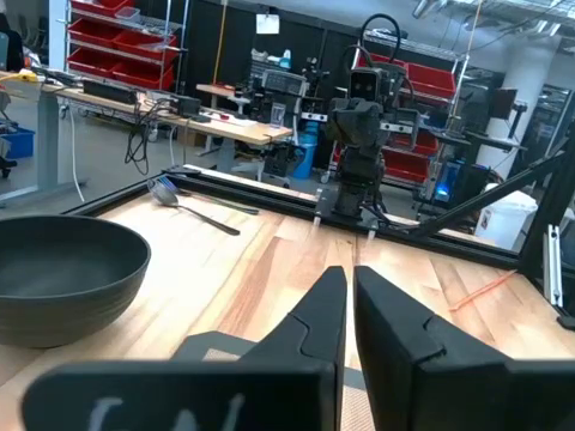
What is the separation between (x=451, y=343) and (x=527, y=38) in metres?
5.594

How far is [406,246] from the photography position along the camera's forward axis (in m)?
0.746

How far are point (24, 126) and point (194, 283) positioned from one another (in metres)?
3.610

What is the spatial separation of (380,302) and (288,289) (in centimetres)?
43.3

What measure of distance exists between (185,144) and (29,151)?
1.321 meters

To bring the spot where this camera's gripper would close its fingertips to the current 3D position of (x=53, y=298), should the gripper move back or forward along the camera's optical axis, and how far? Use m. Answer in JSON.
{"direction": "forward", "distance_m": 0.170}

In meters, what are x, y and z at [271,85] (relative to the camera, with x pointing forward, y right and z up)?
(3.753, -0.148, 1.247)

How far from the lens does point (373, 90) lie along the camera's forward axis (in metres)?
0.571

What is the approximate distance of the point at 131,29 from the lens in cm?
484.2

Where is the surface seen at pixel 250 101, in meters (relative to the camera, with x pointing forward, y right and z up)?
(2.716, -0.247, 0.791)

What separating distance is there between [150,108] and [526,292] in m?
1.941

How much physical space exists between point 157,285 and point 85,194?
2728mm

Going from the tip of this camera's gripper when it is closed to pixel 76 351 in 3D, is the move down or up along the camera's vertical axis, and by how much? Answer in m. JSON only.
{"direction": "down", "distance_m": 0.095}

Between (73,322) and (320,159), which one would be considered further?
(320,159)

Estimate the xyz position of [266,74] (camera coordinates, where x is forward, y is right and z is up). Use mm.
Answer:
(3752, -194, 1349)

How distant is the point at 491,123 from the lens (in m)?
4.397

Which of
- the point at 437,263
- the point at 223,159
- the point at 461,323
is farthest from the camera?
the point at 223,159

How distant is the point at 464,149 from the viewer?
4.504 m

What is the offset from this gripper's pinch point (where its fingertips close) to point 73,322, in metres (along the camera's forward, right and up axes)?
(0.192, -0.178, -0.060)

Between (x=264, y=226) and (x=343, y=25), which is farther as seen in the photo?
(x=343, y=25)

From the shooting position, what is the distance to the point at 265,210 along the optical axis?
2.527 ft

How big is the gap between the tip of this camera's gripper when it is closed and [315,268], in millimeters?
469

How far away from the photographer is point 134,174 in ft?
11.267

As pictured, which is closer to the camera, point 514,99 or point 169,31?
point 514,99

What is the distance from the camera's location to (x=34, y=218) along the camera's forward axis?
38.8 centimetres

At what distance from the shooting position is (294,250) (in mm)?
620

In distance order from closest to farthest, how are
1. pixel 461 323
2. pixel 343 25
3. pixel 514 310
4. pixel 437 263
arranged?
pixel 461 323 → pixel 514 310 → pixel 437 263 → pixel 343 25
